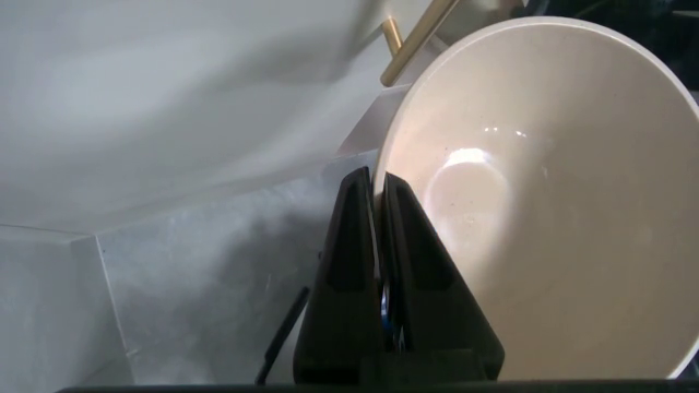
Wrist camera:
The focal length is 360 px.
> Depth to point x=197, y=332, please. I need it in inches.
27 in.
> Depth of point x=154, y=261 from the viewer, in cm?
68 cm.
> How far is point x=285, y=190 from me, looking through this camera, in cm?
76 cm.
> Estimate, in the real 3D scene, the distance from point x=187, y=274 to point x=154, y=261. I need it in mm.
65 mm.
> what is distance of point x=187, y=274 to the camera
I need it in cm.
69 cm.
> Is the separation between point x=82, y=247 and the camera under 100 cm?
Yes.
